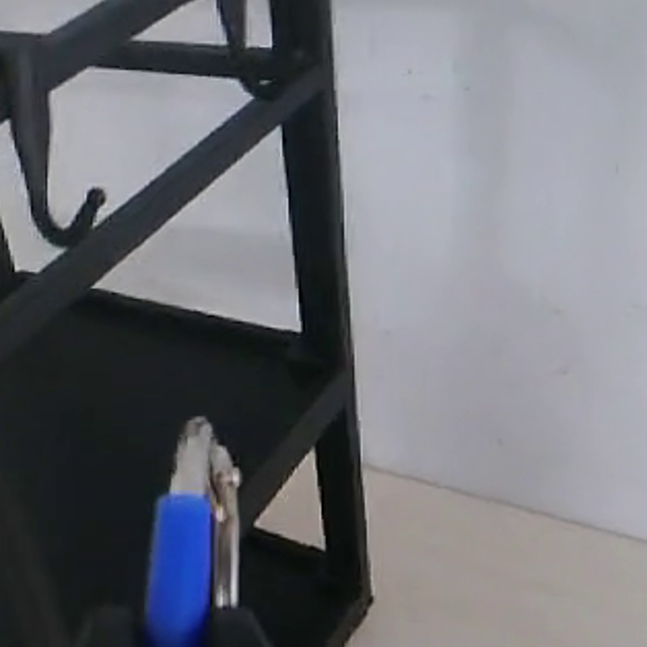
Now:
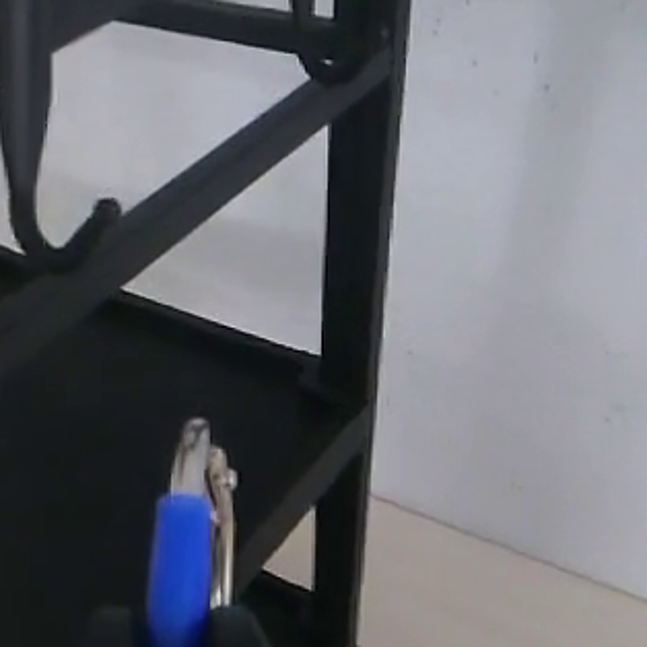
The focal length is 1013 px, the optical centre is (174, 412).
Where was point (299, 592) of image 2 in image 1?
[313, 552]
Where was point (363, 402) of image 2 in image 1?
[341, 367]
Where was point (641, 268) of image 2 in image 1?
[570, 235]
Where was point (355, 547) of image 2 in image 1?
[351, 498]
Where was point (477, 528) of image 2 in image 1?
[467, 486]
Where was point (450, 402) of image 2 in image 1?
[429, 373]
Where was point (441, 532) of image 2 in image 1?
[437, 493]
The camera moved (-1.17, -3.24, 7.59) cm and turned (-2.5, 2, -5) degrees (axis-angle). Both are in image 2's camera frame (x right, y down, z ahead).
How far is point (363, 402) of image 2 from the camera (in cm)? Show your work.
Same point in image 1: (341, 367)
Lens distortion: small
Without the rotation = (341, 367) rotated by (2.5, -2, 5) degrees = (310, 336)
Shift in y = 336 - 402 = -66 px
Pixels from centre = 336 - 412 = -76 px
Depth = (focal length · move down - pixels from centre · move ahead) / shift = (1013 · (-3.24) - (-76) · 7.59) / (-66) = (-3282.12 - (-576.84)) / (-66) = -2705.28 / (-66) = 41.0 cm
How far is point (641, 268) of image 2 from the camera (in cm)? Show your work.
Same point in image 1: (570, 235)
Lens distortion: small
Without the rotation = (570, 235) rotated by (2.5, -2, 5) degrees = (548, 225)
Shift in x = 548 - 641 = -93 px
Pixels from centre = 548 - 174 = 374 px
Depth = (focal length · move right - pixels from centre · move ahead) / shift = (1013 · (-1.17) - 374 · 7.59) / (-93) = (-1185.21 - 2838.66) / (-93) = -4023.87 / (-93) = 43.3 cm
